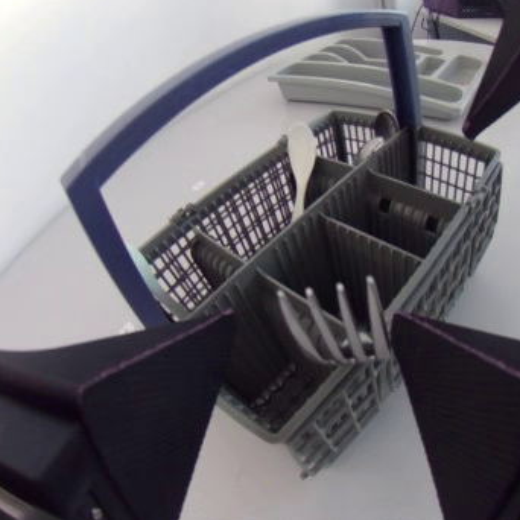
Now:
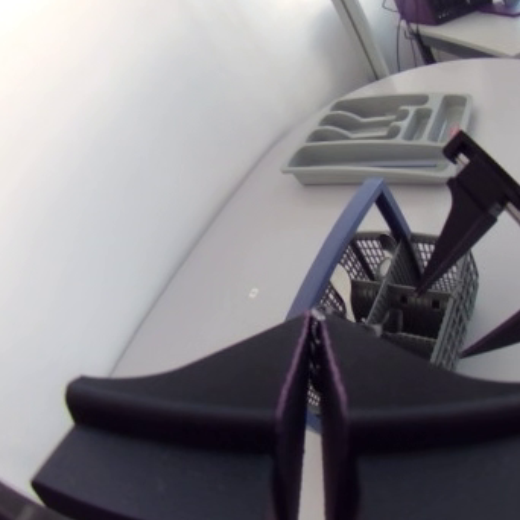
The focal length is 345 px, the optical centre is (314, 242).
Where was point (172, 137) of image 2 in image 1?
[162, 22]
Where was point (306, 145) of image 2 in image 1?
[300, 62]
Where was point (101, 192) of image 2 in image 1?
[69, 50]
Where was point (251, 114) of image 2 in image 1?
[250, 33]
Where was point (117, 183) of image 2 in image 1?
[90, 47]
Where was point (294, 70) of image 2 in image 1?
[305, 10]
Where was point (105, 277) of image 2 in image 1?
[41, 144]
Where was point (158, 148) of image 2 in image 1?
[145, 27]
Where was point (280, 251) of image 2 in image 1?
[242, 150]
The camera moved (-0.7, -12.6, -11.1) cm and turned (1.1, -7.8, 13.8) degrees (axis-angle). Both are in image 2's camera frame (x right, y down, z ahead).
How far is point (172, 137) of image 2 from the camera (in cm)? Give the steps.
Match in image 1: (162, 22)
Lens distortion: too large to triangulate
Estimated depth ≈ 72.4 cm
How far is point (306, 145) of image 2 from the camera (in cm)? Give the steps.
Match in image 1: (300, 62)
Lens distortion: too large to triangulate
Estimated depth ≈ 73.9 cm
